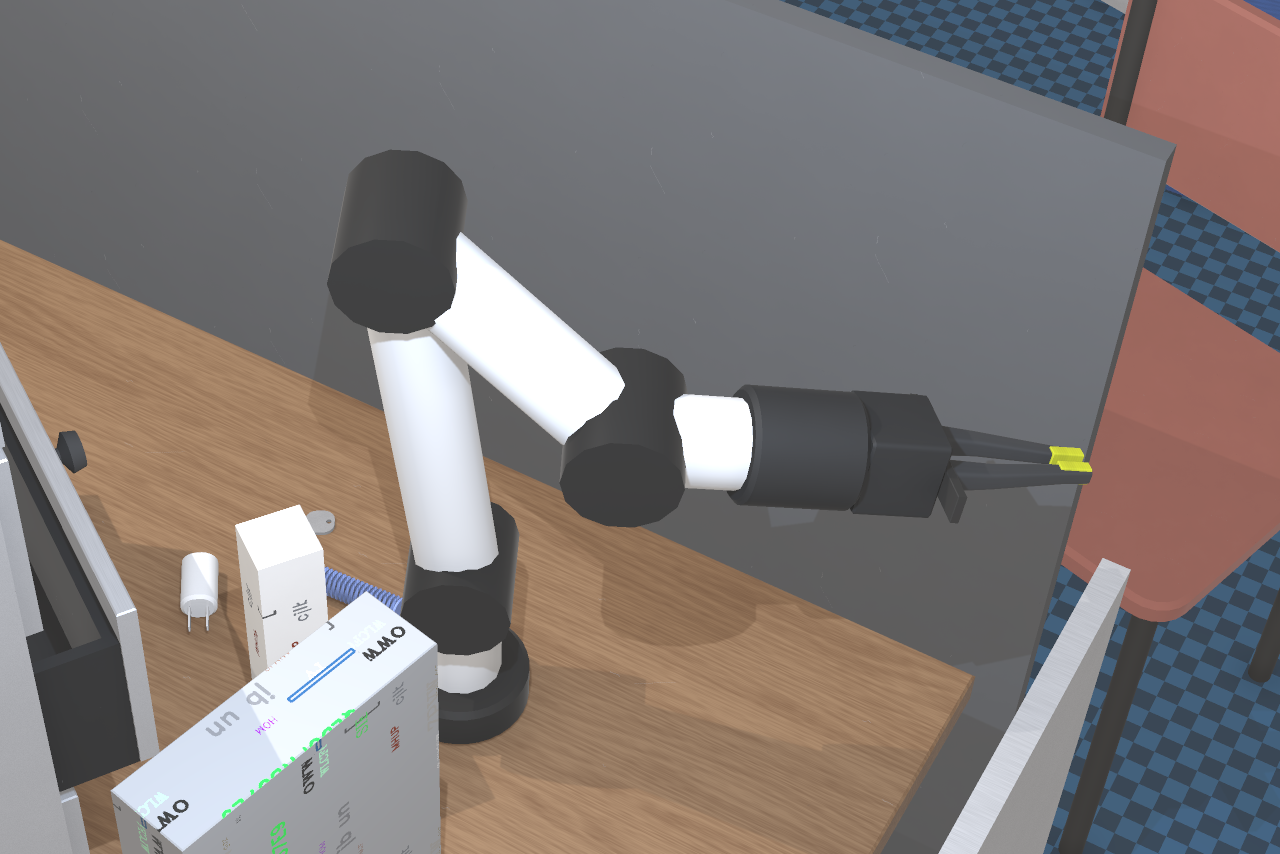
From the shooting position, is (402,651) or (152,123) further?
(152,123)

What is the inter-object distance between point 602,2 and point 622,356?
36.2 centimetres

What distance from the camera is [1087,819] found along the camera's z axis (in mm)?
2637

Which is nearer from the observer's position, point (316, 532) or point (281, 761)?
point (281, 761)

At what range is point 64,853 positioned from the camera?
141.6 centimetres

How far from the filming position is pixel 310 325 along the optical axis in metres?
2.04

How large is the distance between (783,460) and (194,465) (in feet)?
1.95

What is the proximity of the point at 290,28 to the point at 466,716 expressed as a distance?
0.57m

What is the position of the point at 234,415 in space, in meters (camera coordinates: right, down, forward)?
(-0.315, -0.009, 1.823)

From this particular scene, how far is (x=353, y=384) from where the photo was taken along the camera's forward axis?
2.06 metres

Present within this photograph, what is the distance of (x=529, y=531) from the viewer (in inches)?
69.11

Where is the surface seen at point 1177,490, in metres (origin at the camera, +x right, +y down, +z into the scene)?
(0.568, 0.067, 2.475)

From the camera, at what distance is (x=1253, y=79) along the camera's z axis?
96.38 inches

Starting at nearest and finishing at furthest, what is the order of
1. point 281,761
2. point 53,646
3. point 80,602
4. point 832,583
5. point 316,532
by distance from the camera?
1. point 281,761
2. point 80,602
3. point 53,646
4. point 316,532
5. point 832,583

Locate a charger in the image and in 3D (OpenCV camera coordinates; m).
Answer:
(199, 586), at (-0.314, 0.114, 1.670)

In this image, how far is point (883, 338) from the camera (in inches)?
67.05

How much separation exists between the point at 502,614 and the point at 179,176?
0.66m

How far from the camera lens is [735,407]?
138.0 cm
